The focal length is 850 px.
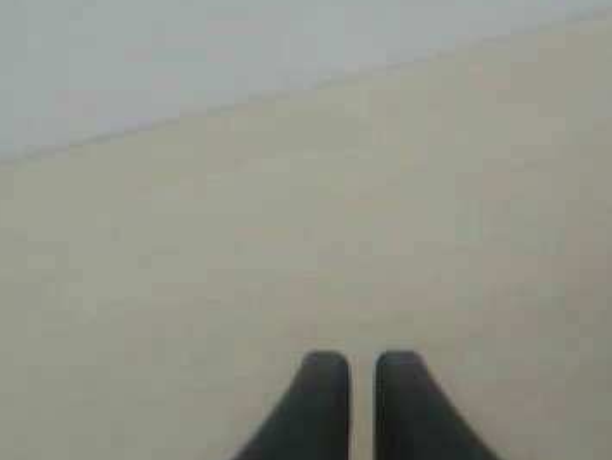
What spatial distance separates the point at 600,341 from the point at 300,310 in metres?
0.16

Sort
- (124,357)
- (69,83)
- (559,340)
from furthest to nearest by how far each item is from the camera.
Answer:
1. (69,83)
2. (124,357)
3. (559,340)

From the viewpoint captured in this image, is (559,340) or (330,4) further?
(330,4)

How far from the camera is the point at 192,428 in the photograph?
0.41m

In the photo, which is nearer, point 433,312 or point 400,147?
point 433,312

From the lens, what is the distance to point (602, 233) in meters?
0.44

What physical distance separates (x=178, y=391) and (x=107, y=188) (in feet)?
0.90

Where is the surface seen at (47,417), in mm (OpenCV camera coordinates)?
(-134, 97, 457)

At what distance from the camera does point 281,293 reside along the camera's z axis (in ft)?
1.59

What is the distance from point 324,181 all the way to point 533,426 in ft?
0.89

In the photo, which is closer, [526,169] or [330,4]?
[526,169]

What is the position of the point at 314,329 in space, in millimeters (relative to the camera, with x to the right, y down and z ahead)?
(5, 53, 448)

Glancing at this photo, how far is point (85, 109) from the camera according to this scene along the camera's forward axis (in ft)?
2.44

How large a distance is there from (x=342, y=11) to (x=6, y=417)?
0.40 meters

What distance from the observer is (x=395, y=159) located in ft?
1.89

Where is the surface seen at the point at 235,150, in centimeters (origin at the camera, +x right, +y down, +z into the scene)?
(-5.4, -6.1, 66.1)

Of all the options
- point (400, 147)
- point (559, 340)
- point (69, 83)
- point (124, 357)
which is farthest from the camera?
point (69, 83)

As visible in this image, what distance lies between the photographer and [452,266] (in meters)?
0.46

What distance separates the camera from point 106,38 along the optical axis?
707mm

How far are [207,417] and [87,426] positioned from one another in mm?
67

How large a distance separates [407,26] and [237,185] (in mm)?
207

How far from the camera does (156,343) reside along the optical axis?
1.579ft

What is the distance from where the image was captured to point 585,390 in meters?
0.36
